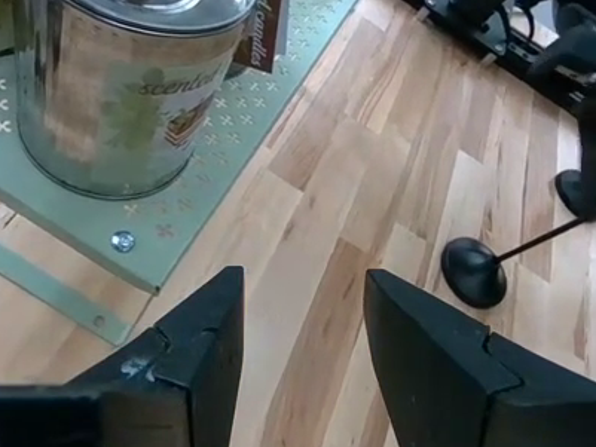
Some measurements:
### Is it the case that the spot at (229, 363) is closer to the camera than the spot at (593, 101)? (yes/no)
yes

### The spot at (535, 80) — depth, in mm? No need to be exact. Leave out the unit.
674

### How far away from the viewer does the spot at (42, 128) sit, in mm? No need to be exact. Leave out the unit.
170

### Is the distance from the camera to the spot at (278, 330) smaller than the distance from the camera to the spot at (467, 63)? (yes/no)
yes

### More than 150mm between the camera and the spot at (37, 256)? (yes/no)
yes

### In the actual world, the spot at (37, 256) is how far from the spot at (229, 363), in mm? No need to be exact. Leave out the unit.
271

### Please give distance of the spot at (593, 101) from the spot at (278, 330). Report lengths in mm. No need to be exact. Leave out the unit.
275

